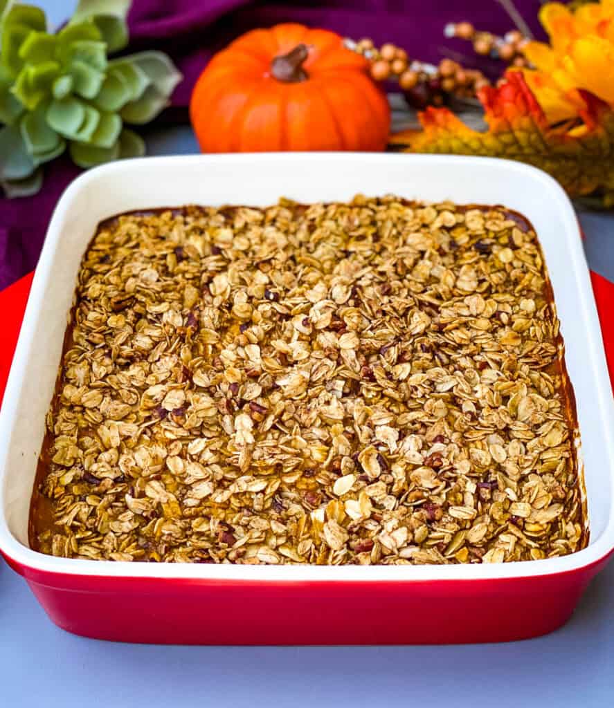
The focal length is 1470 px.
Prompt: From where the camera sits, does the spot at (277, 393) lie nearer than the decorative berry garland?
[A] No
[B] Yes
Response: B

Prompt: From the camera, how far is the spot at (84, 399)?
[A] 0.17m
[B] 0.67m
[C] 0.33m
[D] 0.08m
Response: B

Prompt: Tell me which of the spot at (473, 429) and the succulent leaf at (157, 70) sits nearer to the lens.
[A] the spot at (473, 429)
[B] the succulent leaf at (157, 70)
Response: A

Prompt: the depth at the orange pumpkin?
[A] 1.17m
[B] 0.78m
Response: B

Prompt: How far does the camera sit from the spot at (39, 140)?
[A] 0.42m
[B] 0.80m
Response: B

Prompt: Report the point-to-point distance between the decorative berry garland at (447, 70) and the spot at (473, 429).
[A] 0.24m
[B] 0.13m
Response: A

